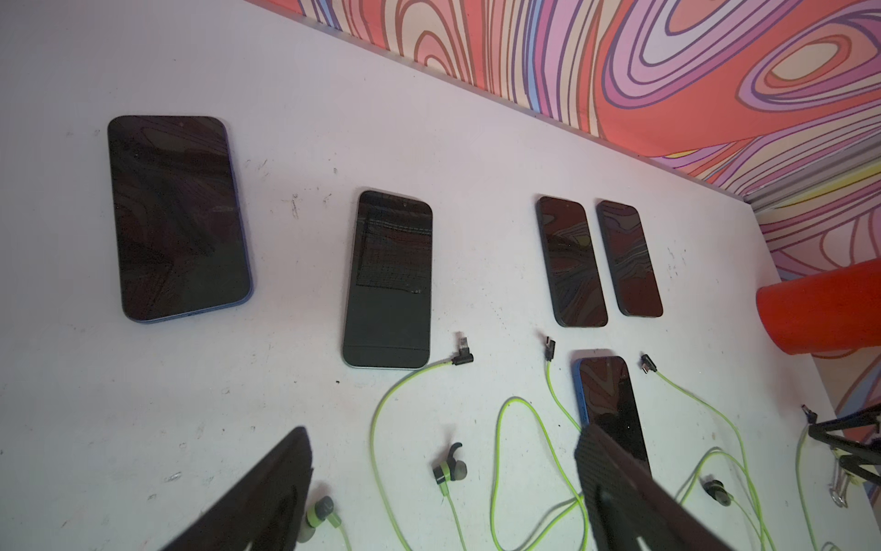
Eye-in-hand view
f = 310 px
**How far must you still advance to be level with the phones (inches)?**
~5.9 in

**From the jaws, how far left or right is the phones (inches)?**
left by 7.5 in

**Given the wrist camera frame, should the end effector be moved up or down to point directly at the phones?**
up

